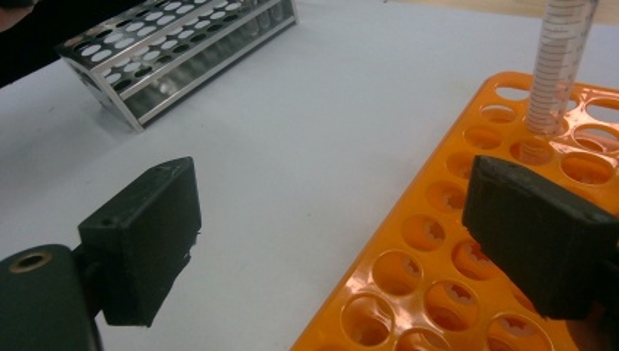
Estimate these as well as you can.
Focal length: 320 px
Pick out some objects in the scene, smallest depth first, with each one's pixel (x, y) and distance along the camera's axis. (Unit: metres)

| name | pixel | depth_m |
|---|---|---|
| clear plastic centrifuge tube | [567, 24] | 0.123 |
| metal test tube rack | [145, 57] | 0.312 |

